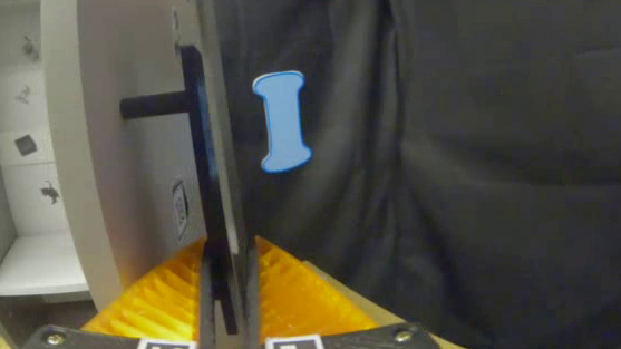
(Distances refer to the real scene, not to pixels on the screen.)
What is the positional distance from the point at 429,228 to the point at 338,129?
49.2 cm

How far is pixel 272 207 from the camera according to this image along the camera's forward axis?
1.124 m

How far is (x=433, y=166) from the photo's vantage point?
111.9cm

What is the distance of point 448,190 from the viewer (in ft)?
3.570

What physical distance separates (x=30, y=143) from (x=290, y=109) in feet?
2.324

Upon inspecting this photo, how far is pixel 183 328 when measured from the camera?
9.4cm

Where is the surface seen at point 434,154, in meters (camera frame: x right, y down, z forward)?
(0.391, -0.056, 1.109)

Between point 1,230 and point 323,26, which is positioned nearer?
point 1,230

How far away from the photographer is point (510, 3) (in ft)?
2.510

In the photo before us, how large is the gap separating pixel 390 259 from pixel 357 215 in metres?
0.301

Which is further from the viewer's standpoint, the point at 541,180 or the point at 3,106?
the point at 541,180

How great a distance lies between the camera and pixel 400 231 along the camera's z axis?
4.288 ft

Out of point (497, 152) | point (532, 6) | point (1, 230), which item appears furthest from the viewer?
point (497, 152)

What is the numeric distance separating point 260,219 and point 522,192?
2.523 feet

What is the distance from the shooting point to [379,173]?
4.050 ft

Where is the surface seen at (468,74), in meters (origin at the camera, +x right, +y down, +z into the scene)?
(0.465, -0.296, 0.944)

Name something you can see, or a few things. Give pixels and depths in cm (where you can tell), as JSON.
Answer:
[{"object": "cabinet door", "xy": [109, 52]}, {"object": "short dark post", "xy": [154, 105]}, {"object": "light shelf", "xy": [37, 267], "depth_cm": 42.0}]

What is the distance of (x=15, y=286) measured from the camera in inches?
13.79
